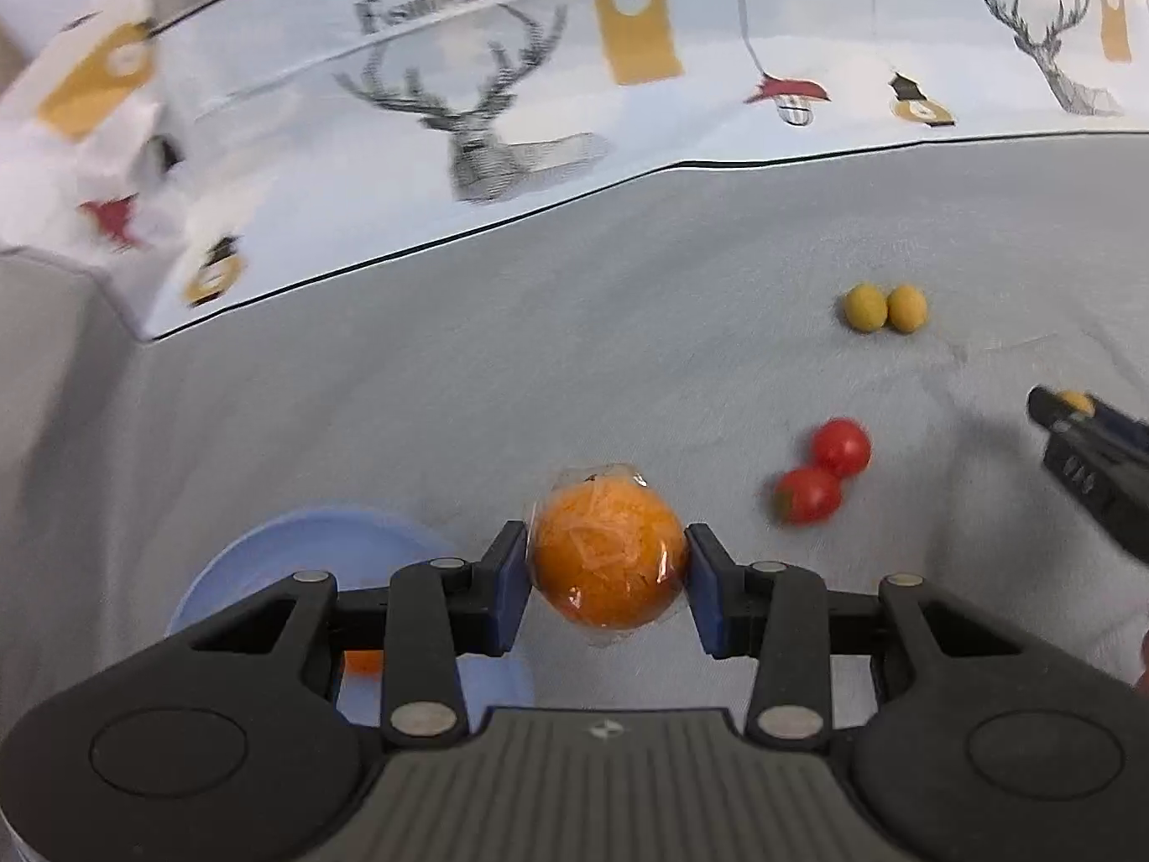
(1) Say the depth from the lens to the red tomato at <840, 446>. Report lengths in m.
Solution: 0.292
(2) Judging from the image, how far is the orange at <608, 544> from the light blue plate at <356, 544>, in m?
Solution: 0.203
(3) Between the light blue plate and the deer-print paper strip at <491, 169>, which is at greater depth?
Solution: deer-print paper strip
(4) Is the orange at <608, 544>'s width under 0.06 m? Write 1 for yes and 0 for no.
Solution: 1
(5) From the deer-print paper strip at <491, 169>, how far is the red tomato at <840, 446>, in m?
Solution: 0.321
